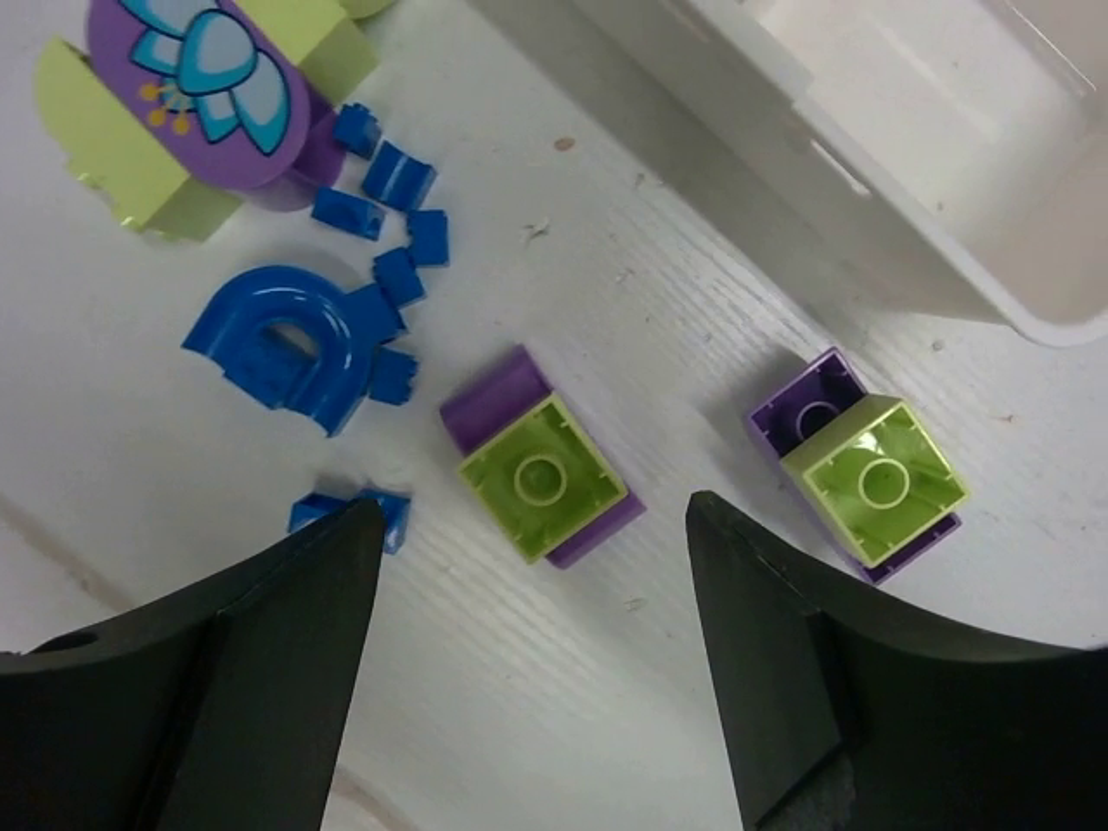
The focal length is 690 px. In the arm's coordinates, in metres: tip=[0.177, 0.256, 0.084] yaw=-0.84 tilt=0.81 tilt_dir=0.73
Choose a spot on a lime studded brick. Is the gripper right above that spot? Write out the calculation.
Lime studded brick: at (541, 476)
Where the gripper would land: (537, 487)
Gap right in the image ≈ 0.001 m
Gap up in the image ≈ 0.002 m
Image right, in the arm's axes = (cos(yaw), sin(yaw)) = (cos(-0.84), sin(-0.84)) = (0.667, -0.745)
Image up, in the arm's axes = (-sin(yaw), cos(yaw)) = (0.745, 0.667)
Move = gap right × image right + gap up × image up = 0.001 × (0.667, -0.745) + 0.002 × (0.745, 0.667) = (0.002, 0.001) m
Goal = tip + move = (0.177, 0.256) + (0.002, 0.001) = (0.179, 0.257) m
Length of the move = √(0.002² + 0.001²) = 0.002 m
Lined up (within 0.02 m)? 0.002 < 0.02, so yes
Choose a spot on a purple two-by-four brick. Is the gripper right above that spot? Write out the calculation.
Purple two-by-four brick: at (506, 393)
Where the gripper would land: (537, 487)
Gap right in the image ≈ -0.010 m
Gap up in the image ≈ 0.024 m
Image right, in the arm's axes = (cos(yaw), sin(yaw)) = (cos(-0.84), sin(-0.84)) = (0.667, -0.745)
Image up, in the arm's axes = (-sin(yaw), cos(yaw)) = (0.745, 0.667)
Move = gap right × image right + gap up × image up = -0.010 × (0.667, -0.745) + 0.024 × (0.745, 0.667) = (0.011, 0.023) m
Goal = tip + move = (0.177, 0.256) + (0.011, 0.023) = (0.188, 0.279) m
Length of the move = √(0.011² + 0.023²) = 0.025 m
Lined up (within 0.02 m)? 0.025 ≥ 0.02, so no
